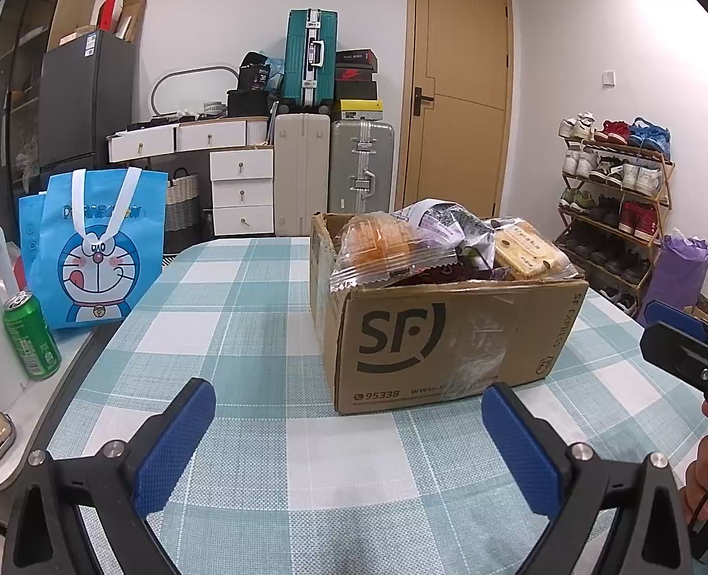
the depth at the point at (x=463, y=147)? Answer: 2289 mm
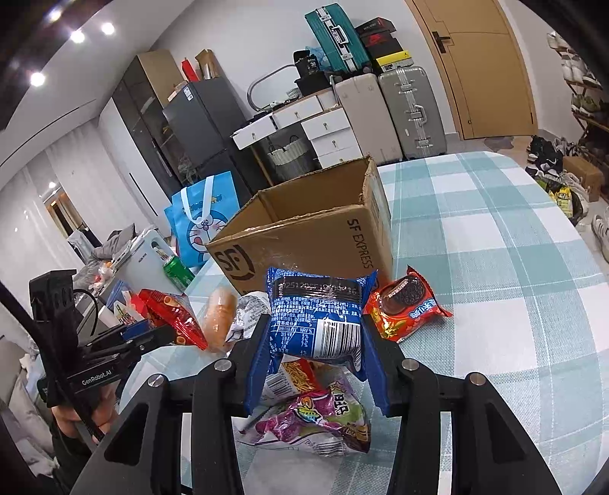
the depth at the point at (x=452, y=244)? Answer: 248 mm
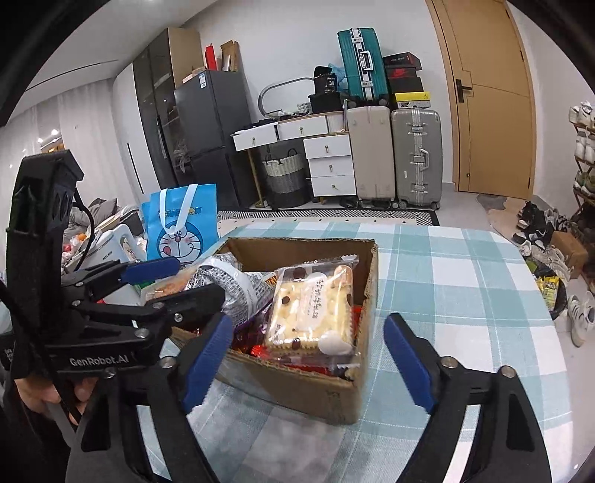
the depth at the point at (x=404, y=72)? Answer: 1150 mm
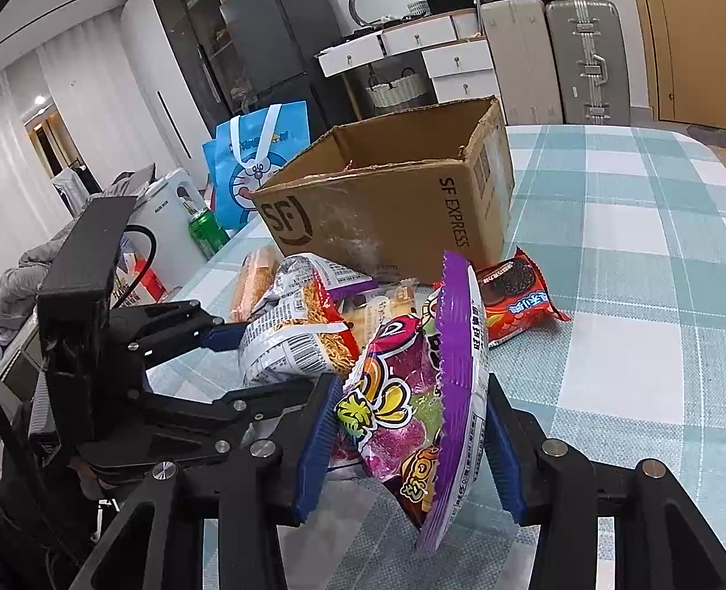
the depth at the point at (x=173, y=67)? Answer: 2275 mm
